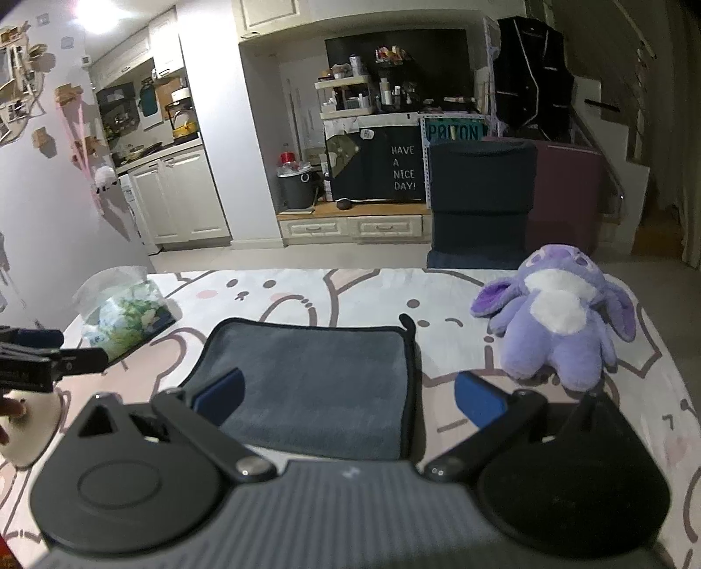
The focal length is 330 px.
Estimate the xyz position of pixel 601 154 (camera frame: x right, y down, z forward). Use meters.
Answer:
(1.362, -0.773, 1.246)

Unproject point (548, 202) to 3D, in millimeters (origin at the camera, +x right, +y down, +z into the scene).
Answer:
(1069, -509, 1472)

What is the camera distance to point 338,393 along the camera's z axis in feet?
1.177

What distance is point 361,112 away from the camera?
1.736 meters

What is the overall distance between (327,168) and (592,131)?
5.763 ft

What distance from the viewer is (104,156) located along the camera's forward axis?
2.820 ft

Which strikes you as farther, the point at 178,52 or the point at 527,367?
the point at 178,52

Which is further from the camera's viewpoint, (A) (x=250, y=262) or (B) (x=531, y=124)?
(A) (x=250, y=262)

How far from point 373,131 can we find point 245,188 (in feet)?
3.126

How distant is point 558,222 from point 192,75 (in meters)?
2.449

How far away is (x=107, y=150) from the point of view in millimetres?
878

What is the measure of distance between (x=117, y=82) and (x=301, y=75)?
1.702m

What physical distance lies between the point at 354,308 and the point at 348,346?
0.288ft

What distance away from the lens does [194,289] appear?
0.609 m

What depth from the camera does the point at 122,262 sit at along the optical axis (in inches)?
40.76

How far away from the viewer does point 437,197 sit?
103.9cm

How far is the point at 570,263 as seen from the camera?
0.356 metres

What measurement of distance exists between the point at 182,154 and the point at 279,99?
2.670 feet

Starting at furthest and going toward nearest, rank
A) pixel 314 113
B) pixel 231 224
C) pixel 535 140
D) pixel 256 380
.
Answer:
1. pixel 231 224
2. pixel 314 113
3. pixel 535 140
4. pixel 256 380

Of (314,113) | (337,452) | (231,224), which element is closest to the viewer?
(337,452)

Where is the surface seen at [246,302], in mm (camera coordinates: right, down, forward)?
(-179, 9, 543)

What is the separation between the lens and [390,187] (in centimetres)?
198.8

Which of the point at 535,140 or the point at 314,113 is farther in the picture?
the point at 314,113
